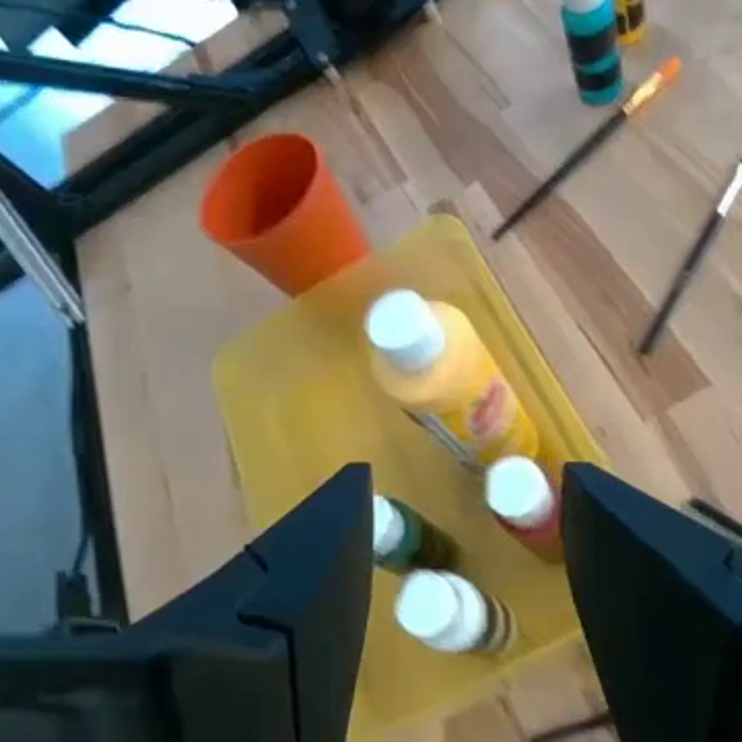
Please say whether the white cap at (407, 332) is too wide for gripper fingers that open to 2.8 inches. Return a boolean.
False

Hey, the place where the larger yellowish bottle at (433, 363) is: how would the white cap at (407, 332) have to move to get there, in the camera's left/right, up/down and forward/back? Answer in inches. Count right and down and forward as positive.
(0.4, 0.5, 0.6)

